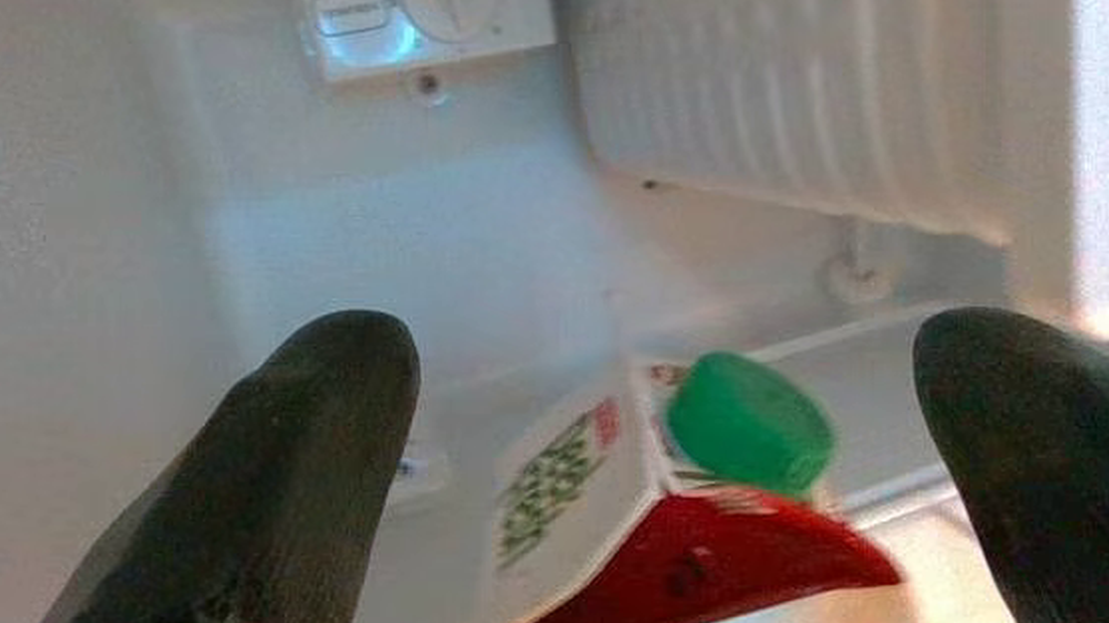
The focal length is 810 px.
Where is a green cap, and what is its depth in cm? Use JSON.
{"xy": [739, 420], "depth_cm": 13.8}
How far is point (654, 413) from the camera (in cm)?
14.4
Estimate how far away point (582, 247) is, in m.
0.343
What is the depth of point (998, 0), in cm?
11.5
